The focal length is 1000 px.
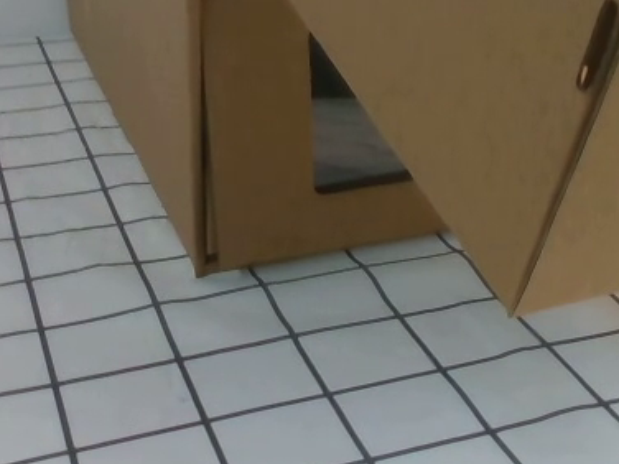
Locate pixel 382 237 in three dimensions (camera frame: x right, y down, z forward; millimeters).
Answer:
(29, 2, 400)

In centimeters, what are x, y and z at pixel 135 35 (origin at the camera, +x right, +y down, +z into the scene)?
(-7.1, -8.1, 41.9)

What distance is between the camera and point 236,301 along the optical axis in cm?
36.3

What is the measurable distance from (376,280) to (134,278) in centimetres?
9.1

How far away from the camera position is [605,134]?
0.179 meters

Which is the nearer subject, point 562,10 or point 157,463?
point 562,10

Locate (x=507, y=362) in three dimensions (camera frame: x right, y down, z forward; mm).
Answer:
(67, 44, 333)

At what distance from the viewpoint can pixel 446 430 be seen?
0.996 ft

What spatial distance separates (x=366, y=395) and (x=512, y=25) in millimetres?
159

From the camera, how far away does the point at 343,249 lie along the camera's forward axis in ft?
1.299

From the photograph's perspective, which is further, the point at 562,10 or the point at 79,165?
the point at 79,165

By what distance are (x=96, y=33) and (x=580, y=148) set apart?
1.256 feet

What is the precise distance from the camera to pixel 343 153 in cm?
40.3

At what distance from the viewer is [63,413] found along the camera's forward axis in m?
0.310

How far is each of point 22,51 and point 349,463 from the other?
387 millimetres

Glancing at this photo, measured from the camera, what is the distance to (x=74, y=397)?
0.316 meters

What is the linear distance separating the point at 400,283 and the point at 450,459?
0.314 feet

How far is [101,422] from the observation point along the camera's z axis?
0.305m

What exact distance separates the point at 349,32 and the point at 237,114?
0.331 ft

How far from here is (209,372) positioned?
0.327 metres

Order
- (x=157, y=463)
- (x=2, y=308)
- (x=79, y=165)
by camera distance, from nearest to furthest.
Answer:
(x=157, y=463) < (x=2, y=308) < (x=79, y=165)

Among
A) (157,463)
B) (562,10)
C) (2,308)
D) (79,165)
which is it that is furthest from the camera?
(79,165)
